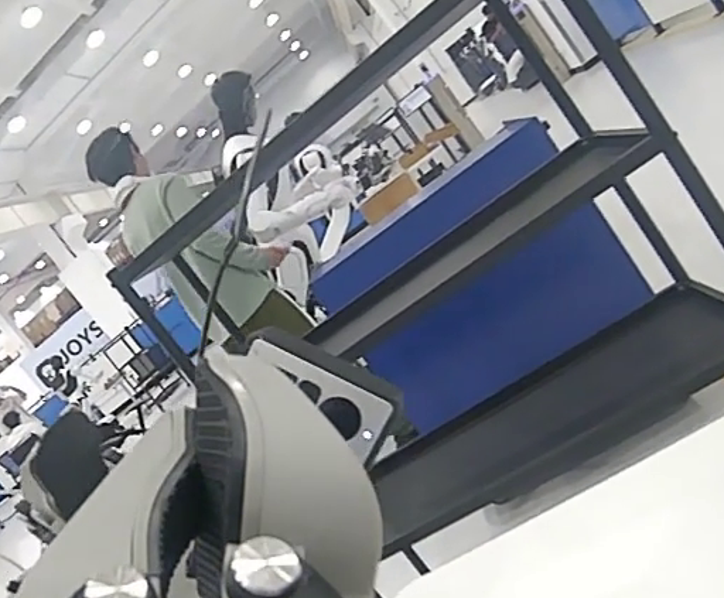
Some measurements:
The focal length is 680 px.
**For this image, determine the depth of the surface at x=545, y=205. I need it in meters.**
1.18

**The surface at x=14, y=412 and the surface at x=34, y=146: which of them is farther from the lens?**
surface at x=34, y=146

**The surface at x=105, y=13 and the surface at x=622, y=576: which of them is farther from the lens?**
surface at x=105, y=13

**Tell me if the surface at x=511, y=423 is nearer to the camera than 0.8 m. Write 1 for yes and 0 for no.**
0

**Could you estimate how far the surface at x=651, y=358 is from the camera? I need it in meters.**
1.34

